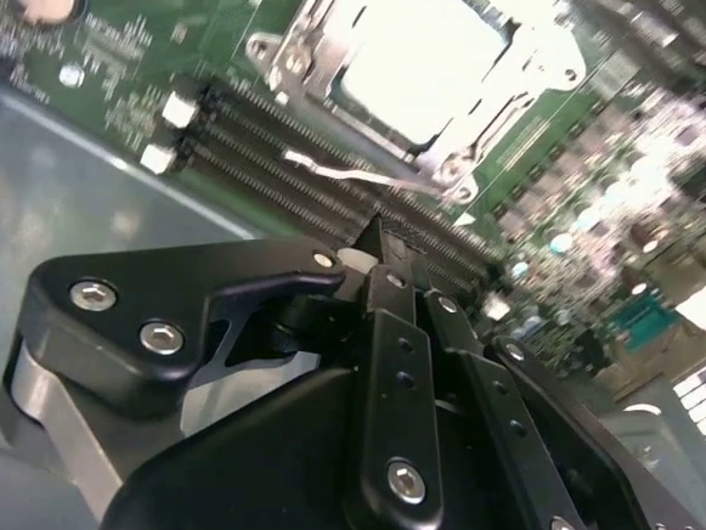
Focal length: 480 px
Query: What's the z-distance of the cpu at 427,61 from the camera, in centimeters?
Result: 16.3 centimeters
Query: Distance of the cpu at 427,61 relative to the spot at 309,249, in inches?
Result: 3.4 inches
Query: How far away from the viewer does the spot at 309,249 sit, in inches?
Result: 4.6 inches
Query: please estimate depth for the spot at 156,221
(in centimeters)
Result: 19.6 centimeters
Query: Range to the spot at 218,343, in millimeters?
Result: 98 millimeters
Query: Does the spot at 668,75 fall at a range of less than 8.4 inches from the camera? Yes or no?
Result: yes
